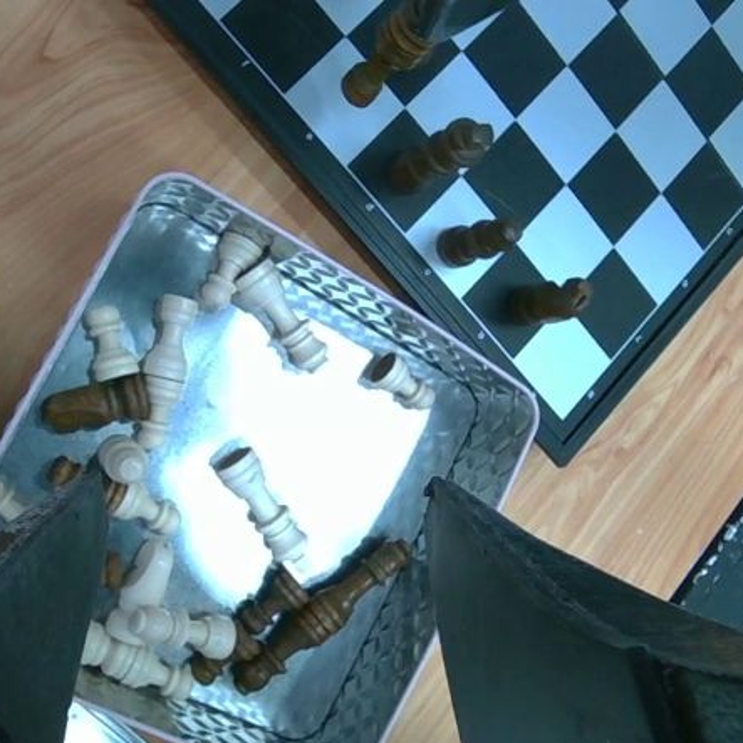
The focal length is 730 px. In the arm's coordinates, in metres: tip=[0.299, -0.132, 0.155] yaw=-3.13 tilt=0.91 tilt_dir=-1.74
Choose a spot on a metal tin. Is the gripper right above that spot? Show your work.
Metal tin: pixel (492, 450)
Going straight down, the gripper lands at: (184, 451)
Error right in the image ≈ 0.125 m
Error up in the image ≈ 0.002 m
Image right, in the arm's axes = (cos(yaw), sin(yaw)) = (cos(-3.13), sin(-3.13)) = (-1.000, -0.012)
Image up, in the arm's axes = (-sin(yaw), cos(yaw)) = (0.012, -1.000)
Move = error right * image right + error up * image up = 0.125 * (-1.000, -0.012) + 0.002 * (0.012, -1.000) = (-0.125, -0.004) m
Goal = tip + move = (0.299, -0.132) + (-0.125, -0.004) = (0.174, -0.136) m
Length of the move = sqrt((-0.125)^2 + (-0.004)^2) = 0.125 m
Lined up (within 0.02 m)? 0.125 >= 0.02, so no
